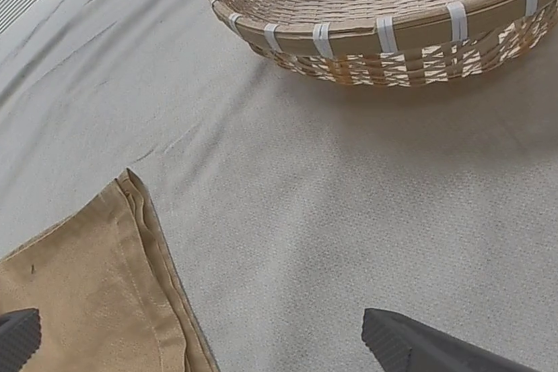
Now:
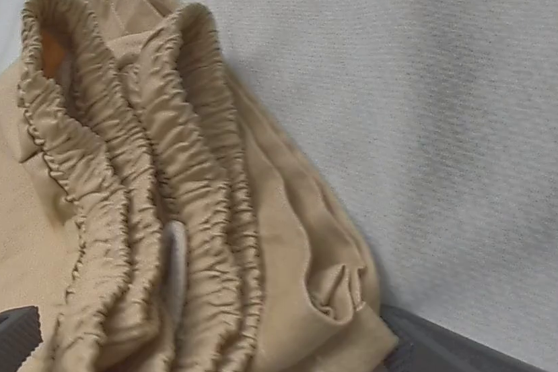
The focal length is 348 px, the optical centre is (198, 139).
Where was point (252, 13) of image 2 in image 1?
[205, 270]
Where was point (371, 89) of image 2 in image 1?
[256, 345]
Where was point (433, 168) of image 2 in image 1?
out of view
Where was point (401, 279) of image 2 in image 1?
out of view
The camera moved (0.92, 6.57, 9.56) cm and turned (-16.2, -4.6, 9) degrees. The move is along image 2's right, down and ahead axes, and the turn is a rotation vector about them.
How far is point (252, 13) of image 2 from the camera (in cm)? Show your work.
Same point in image 1: (205, 270)
Lens distortion: small
Without the rotation = (205, 270) rotated by (16.2, 4.6, -9) degrees = (244, 162)
Parallax in y = 162 − 13 = 149 px
Pixels from centre = 162 − 139 = 23 px
Depth = (focal length × move down − pixels from centre × move ahead) ÷ parallax = (348 × 6.57 − 23 × 9.56) ÷ 149 = (2286.36 − 219.88) ÷ 149 = 2066.48 ÷ 149 = 13.9 cm
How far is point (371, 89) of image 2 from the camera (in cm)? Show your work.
Same point in image 1: (256, 345)
Lens distortion: too large to triangulate
Estimated depth ≈ 9.2 cm
